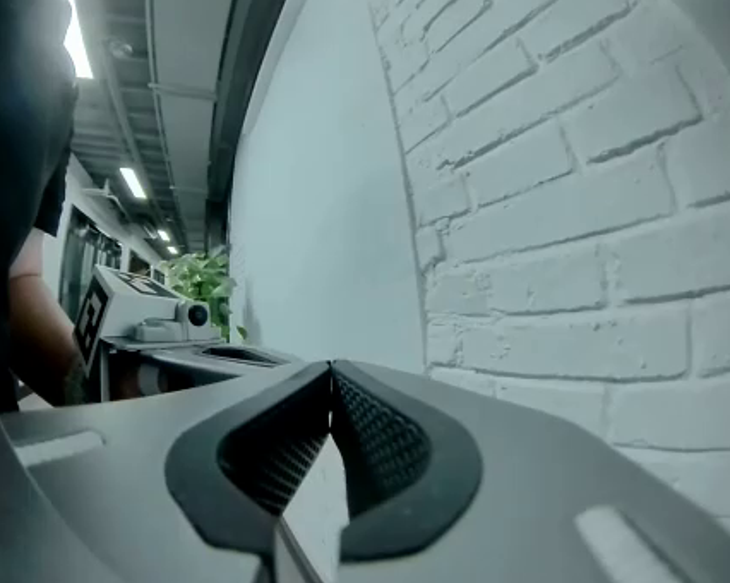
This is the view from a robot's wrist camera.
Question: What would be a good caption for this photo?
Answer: A gripper's-eye view of an indoor space with a painted brick wall.

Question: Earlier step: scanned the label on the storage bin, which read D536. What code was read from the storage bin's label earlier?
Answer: D536

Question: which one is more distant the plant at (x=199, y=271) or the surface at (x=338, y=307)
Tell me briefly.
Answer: The plant at (x=199, y=271), I'd say.

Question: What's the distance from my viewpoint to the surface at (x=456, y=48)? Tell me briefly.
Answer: Depth: 24.3 centimetres.

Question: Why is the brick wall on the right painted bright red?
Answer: It isn't red; the brick wall is white.

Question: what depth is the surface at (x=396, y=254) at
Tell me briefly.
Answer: That's 39.3 centimetres.

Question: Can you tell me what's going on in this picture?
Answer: A gripper with black textured fingers is seen up close beside a white brick wall, with a person's arm, a second device carrying a camera and patterned markers, and a leafy plant off to the left.

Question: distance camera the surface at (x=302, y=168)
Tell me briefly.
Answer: About 68.9 centimetres.

